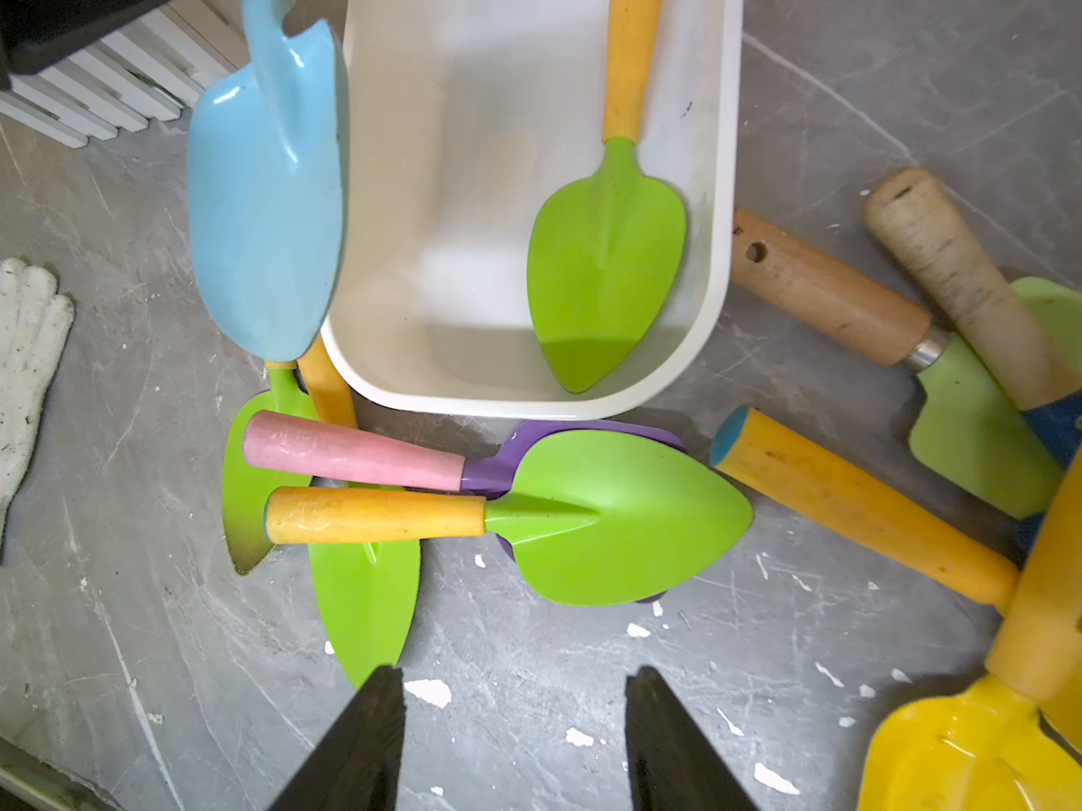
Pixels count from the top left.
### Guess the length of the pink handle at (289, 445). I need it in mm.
101 mm

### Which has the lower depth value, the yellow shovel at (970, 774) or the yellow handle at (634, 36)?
the yellow shovel

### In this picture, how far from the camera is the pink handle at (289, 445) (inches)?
8.6 in

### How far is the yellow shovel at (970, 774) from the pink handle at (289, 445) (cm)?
28.8 cm

